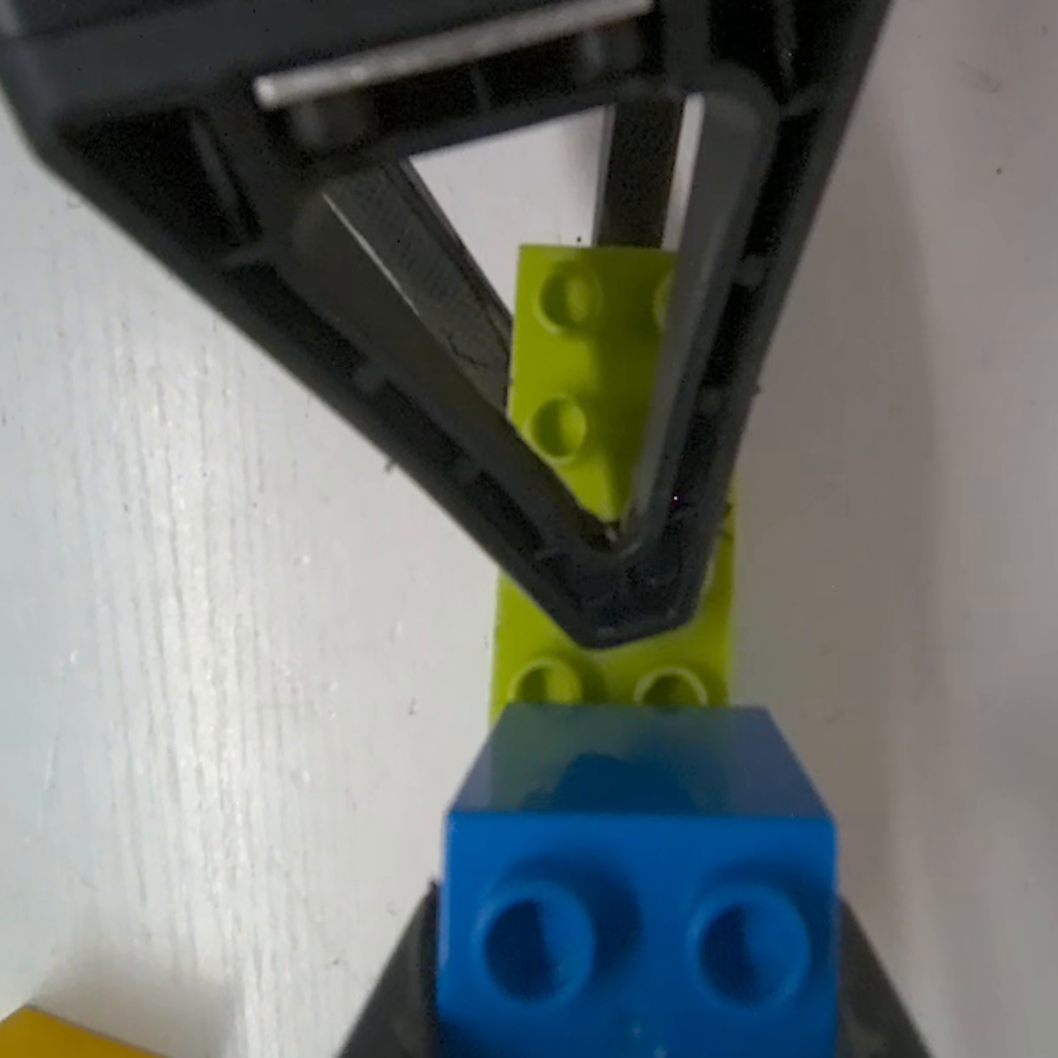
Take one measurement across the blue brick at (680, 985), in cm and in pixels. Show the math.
True span ≈ 3.1 cm
Edges: (436, 979), (835, 989)
Apparent span = sqrt((835 - 436)^2 + (989 - 979)^2) = 399 px
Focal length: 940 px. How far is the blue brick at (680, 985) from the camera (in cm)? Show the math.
Depth = focal length * true span / apparent span = 940 * 3.1 / 399 = 7.3 cm
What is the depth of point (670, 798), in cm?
7.9
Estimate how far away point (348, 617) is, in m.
0.183
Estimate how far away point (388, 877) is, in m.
0.178
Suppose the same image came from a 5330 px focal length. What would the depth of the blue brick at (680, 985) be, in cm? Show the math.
Depth = focal length * true span / apparent span = 5330 * 3.1 / 399 = 41.4 cm
